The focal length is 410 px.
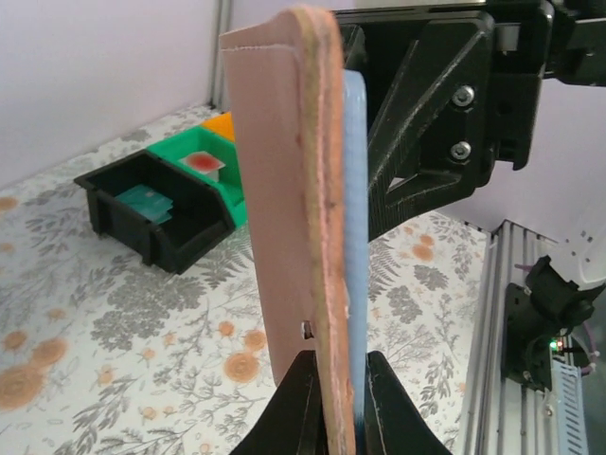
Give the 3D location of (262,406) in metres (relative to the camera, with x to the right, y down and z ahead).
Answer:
(-0.044, 0.197, 0.456)

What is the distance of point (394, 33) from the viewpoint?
14.5 cm

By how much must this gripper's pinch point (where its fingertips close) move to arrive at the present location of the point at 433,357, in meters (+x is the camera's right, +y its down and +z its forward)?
(0.171, 0.145, 0.457)

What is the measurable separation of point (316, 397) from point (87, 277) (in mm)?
539

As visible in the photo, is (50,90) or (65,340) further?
(50,90)

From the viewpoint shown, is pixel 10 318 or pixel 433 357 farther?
pixel 433 357

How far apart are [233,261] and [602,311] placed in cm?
65.3

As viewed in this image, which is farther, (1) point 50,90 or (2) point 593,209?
(1) point 50,90

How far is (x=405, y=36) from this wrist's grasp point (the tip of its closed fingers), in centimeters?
11.7

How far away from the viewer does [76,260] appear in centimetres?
55.3

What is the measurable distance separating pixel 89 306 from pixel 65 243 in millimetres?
116

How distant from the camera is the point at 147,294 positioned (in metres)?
0.537

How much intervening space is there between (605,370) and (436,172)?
652 mm

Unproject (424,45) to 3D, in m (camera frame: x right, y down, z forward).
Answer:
(0.039, -0.059, 0.128)

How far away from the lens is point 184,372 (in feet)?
1.539

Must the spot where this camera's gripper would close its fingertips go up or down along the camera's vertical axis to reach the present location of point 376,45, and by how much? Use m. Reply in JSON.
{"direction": "up", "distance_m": 0.103}

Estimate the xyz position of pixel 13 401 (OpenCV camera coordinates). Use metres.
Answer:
(-0.278, 0.167, 0.414)

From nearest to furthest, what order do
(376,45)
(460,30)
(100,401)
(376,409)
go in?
(376,409)
(460,30)
(376,45)
(100,401)

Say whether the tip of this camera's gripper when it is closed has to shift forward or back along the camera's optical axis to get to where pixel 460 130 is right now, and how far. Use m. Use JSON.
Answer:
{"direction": "forward", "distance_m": 0.047}

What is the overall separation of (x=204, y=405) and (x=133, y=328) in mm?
129

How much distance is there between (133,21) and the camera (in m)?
0.695

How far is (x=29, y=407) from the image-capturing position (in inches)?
16.26

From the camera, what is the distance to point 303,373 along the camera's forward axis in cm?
7.8

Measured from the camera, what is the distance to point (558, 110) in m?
0.706

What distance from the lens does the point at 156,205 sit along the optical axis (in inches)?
24.74

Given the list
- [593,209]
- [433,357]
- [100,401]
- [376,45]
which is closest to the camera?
[376,45]
